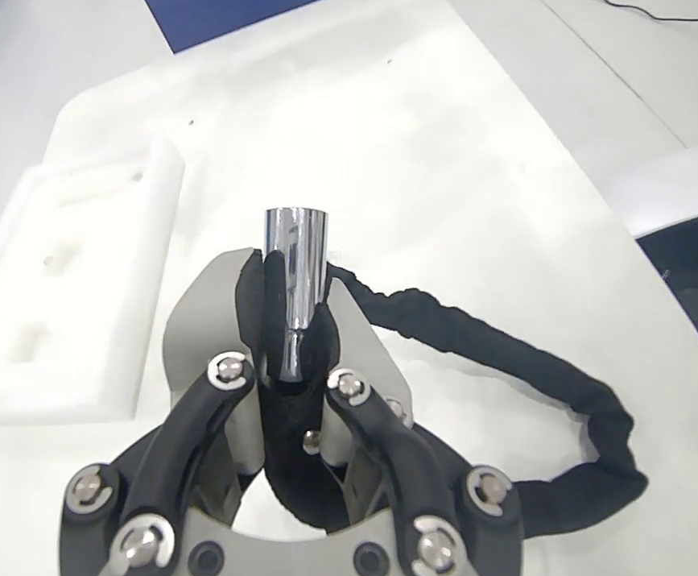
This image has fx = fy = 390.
The spot at (586, 119) appears at a camera distance of 1.182 meters.
The spot at (203, 554) has a depth from the camera of 0.058 meters.
When the spot at (523, 139) and the spot at (89, 15) are compared by camera distance, the farther is the spot at (89, 15).
The distance between the camera and the spot at (231, 306) comes out to 0.101 meters.
